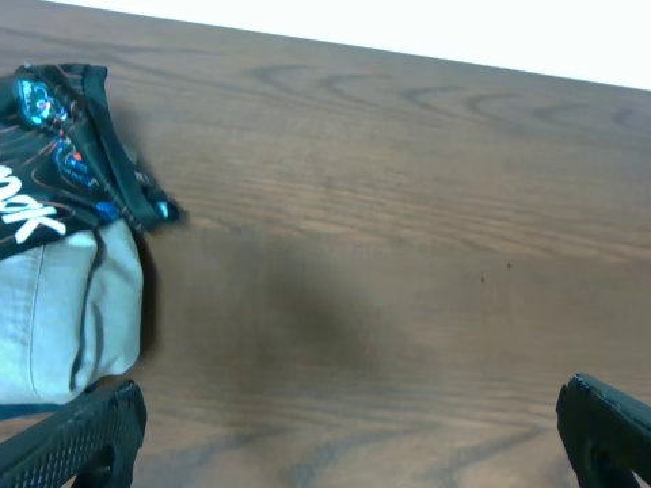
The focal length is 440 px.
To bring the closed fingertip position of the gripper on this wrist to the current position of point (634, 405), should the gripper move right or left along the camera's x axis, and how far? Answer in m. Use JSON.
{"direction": "right", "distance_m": 0.048}

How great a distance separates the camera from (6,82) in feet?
1.16

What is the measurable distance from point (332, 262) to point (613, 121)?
0.51 metres

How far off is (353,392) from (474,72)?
51.5cm

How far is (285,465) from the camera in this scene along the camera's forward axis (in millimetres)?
328

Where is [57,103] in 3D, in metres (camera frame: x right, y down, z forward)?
(-0.211, -0.111, 0.359)

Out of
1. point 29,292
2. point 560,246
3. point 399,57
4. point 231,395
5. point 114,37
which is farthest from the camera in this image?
point 399,57

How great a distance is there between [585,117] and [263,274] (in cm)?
52.9

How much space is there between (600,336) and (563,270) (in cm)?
7.7

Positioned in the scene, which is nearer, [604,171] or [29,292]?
[29,292]

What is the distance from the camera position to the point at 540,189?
20.67 inches

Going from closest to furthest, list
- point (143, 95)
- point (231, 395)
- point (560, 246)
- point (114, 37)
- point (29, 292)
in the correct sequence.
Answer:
point (29, 292) → point (231, 395) → point (560, 246) → point (143, 95) → point (114, 37)

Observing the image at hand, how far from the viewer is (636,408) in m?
0.07

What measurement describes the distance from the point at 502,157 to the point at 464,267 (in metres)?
0.19

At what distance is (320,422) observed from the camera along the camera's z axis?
34.8cm

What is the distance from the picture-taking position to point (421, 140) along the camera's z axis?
54.7cm

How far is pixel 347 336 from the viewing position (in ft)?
1.28

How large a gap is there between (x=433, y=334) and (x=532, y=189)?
0.810ft

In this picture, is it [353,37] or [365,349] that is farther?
[353,37]

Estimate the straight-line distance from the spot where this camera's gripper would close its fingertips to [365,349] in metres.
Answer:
0.30

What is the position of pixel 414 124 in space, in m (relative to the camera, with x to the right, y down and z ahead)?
(0.115, -0.155, 0.562)

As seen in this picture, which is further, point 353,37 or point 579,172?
point 353,37

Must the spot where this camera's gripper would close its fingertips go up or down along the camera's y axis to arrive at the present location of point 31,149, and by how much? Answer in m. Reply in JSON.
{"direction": "up", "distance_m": 0.105}

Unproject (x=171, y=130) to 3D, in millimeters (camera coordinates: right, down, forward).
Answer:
(-171, -127, 503)

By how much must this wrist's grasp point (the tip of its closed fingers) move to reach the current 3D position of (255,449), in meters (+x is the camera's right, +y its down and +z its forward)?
(-0.057, 0.120, 0.237)

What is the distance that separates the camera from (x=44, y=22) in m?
0.58

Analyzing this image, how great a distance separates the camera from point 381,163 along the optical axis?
20.27 inches
